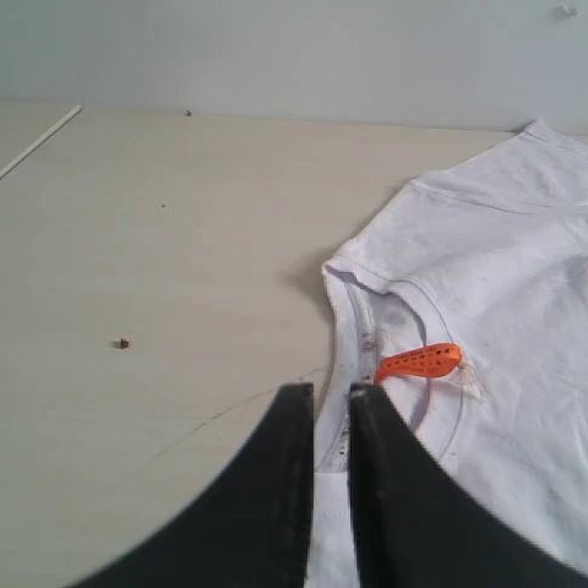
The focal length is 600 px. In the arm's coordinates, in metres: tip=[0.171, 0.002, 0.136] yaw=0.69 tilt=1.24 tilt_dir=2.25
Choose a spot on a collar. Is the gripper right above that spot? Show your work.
Collar: at (353, 300)
Going straight down, the gripper lands: below the picture
Offset right in the picture ≈ 0.019 m
Offset up in the picture ≈ 0.233 m
Picture right, in the arm's axes = (cos(yaw), sin(yaw)) = (cos(0.69), sin(0.69)) = (0.771, 0.637)
Picture up, in the arm's axes = (-sin(yaw), cos(yaw)) = (-0.637, 0.771)
Move = offset right × picture right + offset up × picture up = 0.019 × (0.771, 0.637) + 0.233 × (-0.637, 0.771) = (-0.134, 0.192) m
Goal = tip + move = (0.171, 0.002) + (-0.134, 0.192) = (0.037, 0.194) m
Distance to move = √((-0.134)² + 0.192²) = 0.234 m
Lined up (within 0.02 m)? 0.234 ≥ 0.02, so no
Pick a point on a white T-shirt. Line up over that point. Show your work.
White T-shirt: at (516, 245)
Going straight down, the gripper lands: below the picture
Offset right in the picture ≈ 0.149 m
Offset up in the picture ≈ 0.305 m
Picture right, in the arm's axes = (cos(yaw), sin(yaw)) = (cos(0.69), sin(0.69)) = (0.771, 0.637)
Picture up, in the arm's axes = (-sin(yaw), cos(yaw)) = (-0.637, 0.771)
Move = offset right × picture right + offset up × picture up = 0.149 × (0.771, 0.637) + 0.305 × (-0.637, 0.771) = (-0.079, 0.330) m
Goal = tip + move = (0.171, 0.002) + (-0.079, 0.330) = (0.092, 0.332) m
Distance to move = √((-0.079)² + 0.330²) = 0.339 m
Lined up before the move (within 0.02 m)? 0.339 ≥ 0.02, so no
